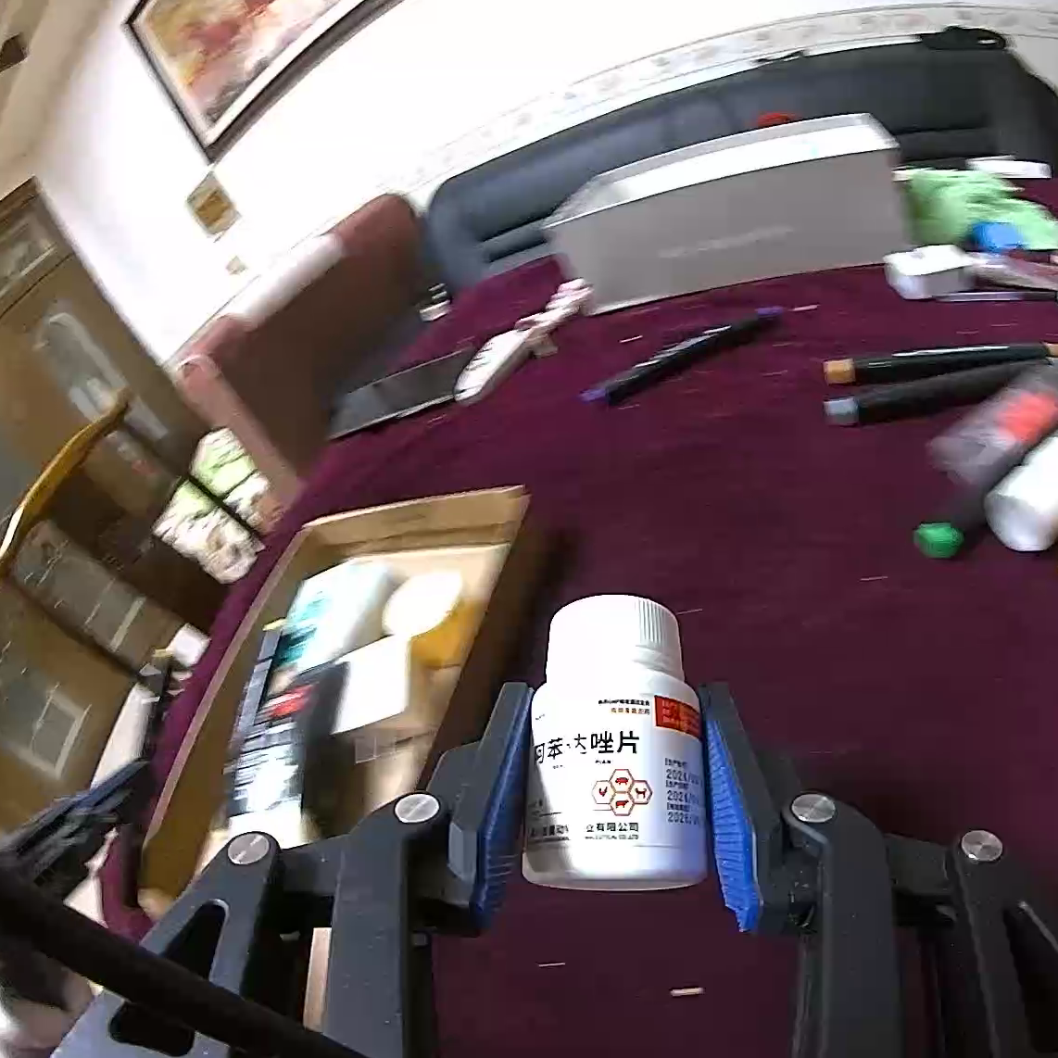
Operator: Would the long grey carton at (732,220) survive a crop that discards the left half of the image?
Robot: yes
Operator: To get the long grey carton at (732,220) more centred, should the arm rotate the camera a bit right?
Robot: yes
